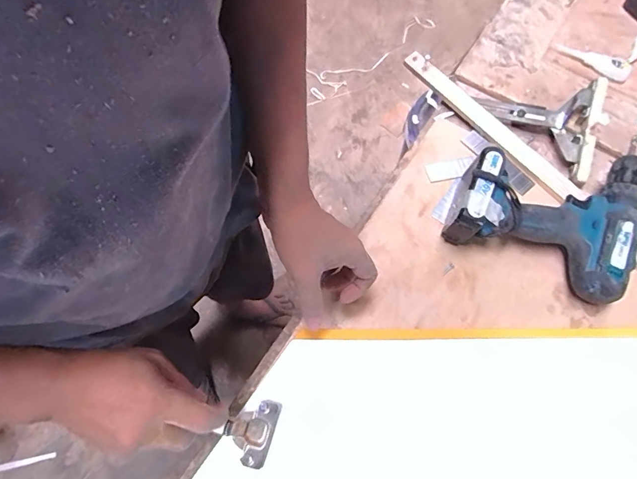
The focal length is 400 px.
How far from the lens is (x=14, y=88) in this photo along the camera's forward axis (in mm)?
157

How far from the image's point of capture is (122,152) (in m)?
0.22

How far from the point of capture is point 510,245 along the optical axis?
51.3 cm

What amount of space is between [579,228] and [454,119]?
23.3 cm

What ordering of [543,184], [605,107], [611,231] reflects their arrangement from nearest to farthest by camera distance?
[611,231], [543,184], [605,107]

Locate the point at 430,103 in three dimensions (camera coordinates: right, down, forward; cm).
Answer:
(30.4, -36.7, 108.9)

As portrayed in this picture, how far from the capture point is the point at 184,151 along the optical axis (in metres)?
0.24

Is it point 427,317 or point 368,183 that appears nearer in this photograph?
point 427,317

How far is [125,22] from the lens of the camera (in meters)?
0.16

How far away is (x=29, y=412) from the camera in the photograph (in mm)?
308

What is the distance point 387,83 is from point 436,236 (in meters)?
1.35

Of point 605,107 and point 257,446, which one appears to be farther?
point 605,107

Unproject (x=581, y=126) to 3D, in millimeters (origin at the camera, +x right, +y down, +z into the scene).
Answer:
(374, -160, 576)

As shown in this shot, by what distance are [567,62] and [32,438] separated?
1.57 m

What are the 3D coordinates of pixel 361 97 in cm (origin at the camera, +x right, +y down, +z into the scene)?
(18.0, -59.7, 168.4)

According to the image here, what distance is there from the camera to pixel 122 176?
22.6 centimetres

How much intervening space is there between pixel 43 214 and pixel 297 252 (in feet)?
0.67

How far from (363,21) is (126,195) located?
1.96 meters

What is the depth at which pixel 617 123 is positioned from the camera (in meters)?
0.60

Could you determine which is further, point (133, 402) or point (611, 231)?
point (611, 231)

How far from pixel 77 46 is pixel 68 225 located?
3.97 inches

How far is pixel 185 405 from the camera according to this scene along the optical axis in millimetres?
336

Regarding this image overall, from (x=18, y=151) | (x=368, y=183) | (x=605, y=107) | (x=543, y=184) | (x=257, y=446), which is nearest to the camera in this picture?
(x=18, y=151)
